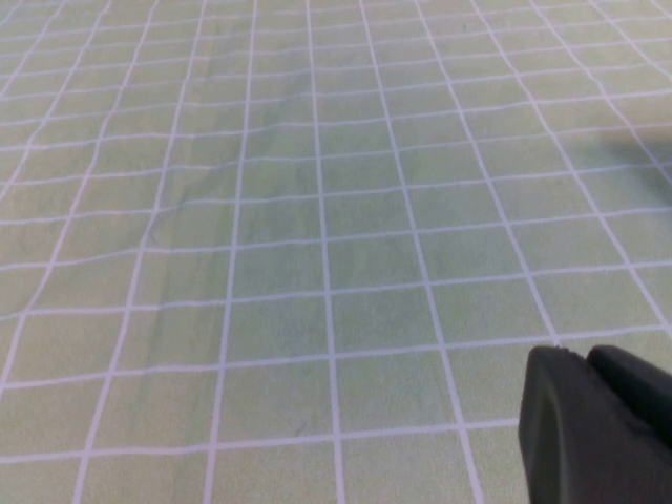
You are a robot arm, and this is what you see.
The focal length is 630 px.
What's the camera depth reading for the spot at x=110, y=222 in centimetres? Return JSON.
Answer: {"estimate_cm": 39.5}
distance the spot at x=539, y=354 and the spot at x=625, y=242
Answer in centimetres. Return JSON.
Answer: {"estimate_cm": 27.8}
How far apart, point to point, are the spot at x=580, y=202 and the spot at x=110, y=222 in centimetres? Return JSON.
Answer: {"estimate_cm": 28.7}
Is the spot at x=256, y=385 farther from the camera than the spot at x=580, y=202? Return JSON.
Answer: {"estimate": false}
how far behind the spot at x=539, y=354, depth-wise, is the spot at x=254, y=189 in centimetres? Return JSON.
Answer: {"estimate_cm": 30.7}
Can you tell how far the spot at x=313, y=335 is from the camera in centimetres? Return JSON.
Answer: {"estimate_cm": 31.9}
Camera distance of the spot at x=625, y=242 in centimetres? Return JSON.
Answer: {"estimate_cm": 35.5}
